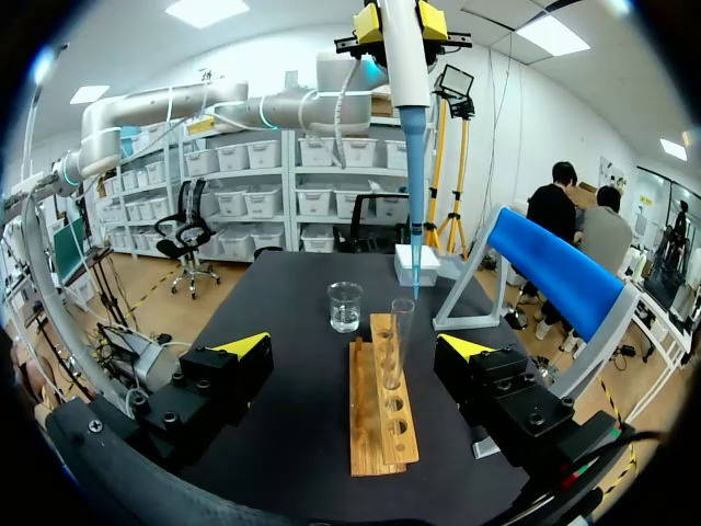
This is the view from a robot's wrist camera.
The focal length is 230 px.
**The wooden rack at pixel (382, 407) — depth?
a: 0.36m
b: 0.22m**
b: 0.22m

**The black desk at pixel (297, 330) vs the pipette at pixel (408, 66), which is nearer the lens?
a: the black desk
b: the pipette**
b: the pipette

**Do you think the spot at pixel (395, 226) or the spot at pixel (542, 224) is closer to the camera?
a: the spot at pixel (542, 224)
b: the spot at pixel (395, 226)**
a: the spot at pixel (542, 224)

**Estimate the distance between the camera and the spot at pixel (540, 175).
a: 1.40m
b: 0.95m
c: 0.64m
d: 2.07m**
d: 2.07m

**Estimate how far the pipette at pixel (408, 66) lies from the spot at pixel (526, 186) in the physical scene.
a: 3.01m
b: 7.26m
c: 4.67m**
a: 3.01m

